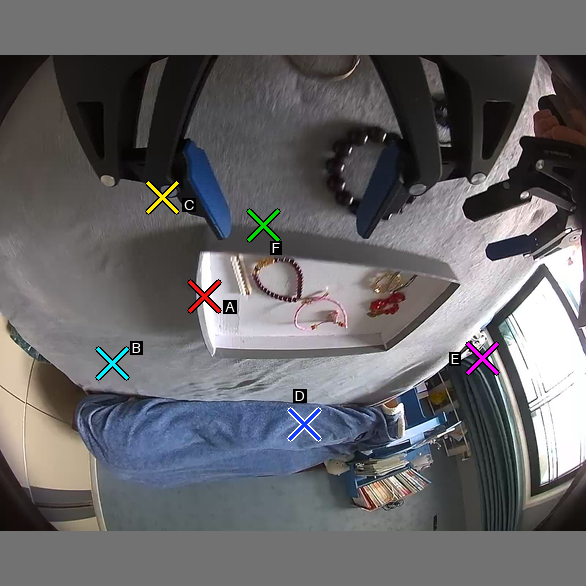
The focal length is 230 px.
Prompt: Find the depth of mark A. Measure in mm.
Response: Somewhere near 209 mm.

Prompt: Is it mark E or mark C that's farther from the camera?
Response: Mark E is farther.

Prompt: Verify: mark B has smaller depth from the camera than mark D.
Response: Yes

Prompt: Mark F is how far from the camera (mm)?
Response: About 183 mm from the camera.

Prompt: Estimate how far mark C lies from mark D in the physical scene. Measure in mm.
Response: About 890 mm.

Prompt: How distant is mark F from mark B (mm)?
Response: Close to 482 mm.

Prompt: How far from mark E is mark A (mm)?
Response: It comes to 2104 mm.

